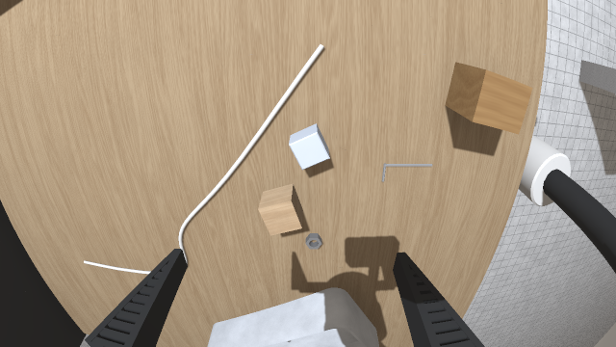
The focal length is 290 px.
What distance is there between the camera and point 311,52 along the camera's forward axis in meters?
0.280

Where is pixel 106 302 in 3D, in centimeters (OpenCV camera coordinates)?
(-44.9, 28.6, 49.0)

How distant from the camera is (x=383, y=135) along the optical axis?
32.0 cm

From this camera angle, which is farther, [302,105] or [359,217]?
[359,217]

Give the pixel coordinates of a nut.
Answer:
(313, 244)

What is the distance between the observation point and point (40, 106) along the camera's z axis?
0.296 meters

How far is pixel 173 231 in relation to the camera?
38.7 centimetres

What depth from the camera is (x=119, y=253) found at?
0.414 m

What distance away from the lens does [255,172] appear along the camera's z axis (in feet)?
1.123

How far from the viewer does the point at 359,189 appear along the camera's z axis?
0.352 meters

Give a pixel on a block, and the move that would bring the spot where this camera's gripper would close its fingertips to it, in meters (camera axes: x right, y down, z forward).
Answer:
(281,209), offset (-0.019, -0.004, 0.181)

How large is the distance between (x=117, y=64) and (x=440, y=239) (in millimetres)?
495

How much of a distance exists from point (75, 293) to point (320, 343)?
58.1cm

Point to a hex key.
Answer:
(385, 165)

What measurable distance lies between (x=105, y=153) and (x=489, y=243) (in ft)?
1.952

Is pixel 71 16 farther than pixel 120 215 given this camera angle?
No

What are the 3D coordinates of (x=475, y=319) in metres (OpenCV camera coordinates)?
(1.078, 0.936, 1.474)

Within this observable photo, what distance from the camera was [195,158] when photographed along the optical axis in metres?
0.335

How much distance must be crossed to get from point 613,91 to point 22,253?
1.914 meters
